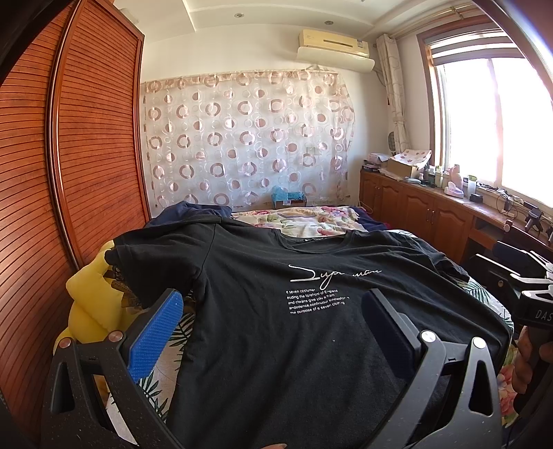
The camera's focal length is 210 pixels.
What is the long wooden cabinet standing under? The long wooden cabinet is under the window.
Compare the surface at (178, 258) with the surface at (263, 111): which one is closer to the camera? The surface at (178, 258)
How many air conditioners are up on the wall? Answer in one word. One
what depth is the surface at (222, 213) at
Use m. 0.450 m
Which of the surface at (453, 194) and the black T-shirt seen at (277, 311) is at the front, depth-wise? The black T-shirt seen at (277, 311)
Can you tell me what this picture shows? It shows a bedroom seen from a gripper, with a dark T-shirt spread out on a bed, a wooden wardrobe on the left and a long wooden cabinet by a bright window on the right.
